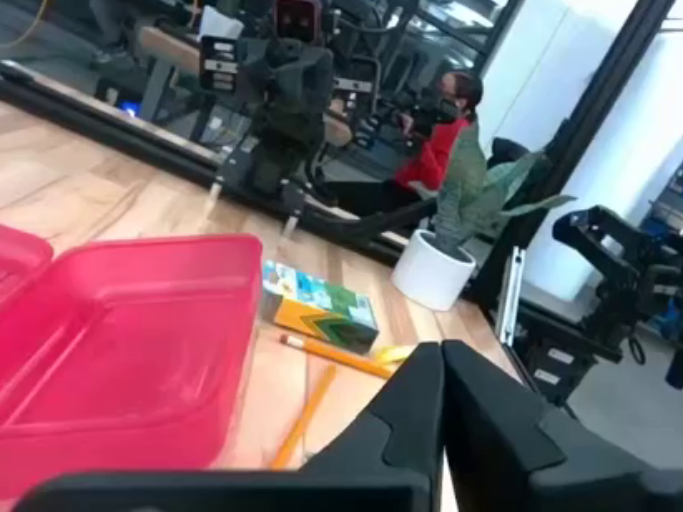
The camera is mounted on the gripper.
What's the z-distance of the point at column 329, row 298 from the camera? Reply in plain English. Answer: The distance from the camera to the point at column 329, row 298 is 52.5 cm.
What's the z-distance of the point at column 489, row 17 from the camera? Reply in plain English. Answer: The distance from the camera to the point at column 489, row 17 is 342.2 cm.
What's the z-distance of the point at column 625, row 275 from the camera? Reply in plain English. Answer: The distance from the camera to the point at column 625, row 275 is 81.9 cm.
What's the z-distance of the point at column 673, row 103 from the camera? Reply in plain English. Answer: The distance from the camera to the point at column 673, row 103 is 308.9 cm.
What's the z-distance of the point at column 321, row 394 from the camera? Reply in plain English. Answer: The distance from the camera to the point at column 321, row 394 is 43.1 cm.
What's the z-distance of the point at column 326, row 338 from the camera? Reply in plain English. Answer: The distance from the camera to the point at column 326, row 338 is 50.7 cm.
